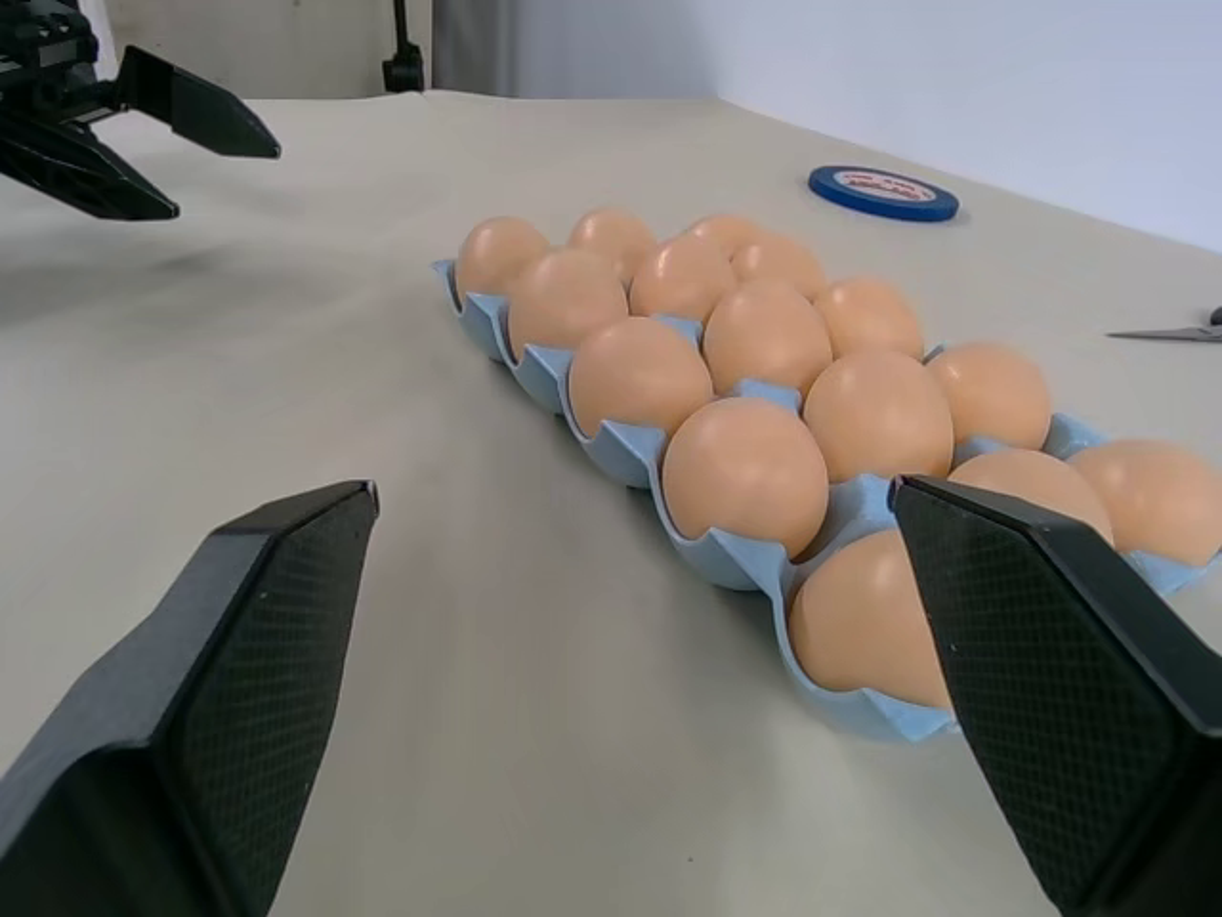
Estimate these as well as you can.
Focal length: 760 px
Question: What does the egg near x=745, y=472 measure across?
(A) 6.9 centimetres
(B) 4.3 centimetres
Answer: B

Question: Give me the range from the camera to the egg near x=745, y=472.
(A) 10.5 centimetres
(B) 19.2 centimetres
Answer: B

